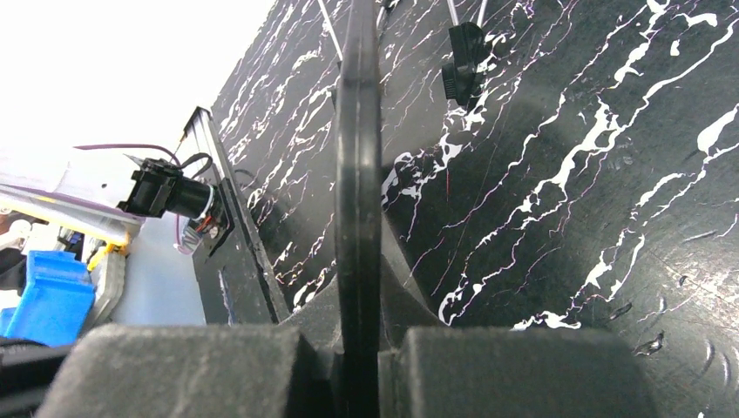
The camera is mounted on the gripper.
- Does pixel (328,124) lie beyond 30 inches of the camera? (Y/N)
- N.
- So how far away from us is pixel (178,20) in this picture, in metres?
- Maybe 0.705 metres.
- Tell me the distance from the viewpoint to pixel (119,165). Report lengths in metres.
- It's about 0.500 metres away.
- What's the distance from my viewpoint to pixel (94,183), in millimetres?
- Estimated at 475 millimetres.
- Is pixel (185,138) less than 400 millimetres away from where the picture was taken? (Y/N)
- N.
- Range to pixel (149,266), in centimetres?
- About 75.5 centimetres from the camera.
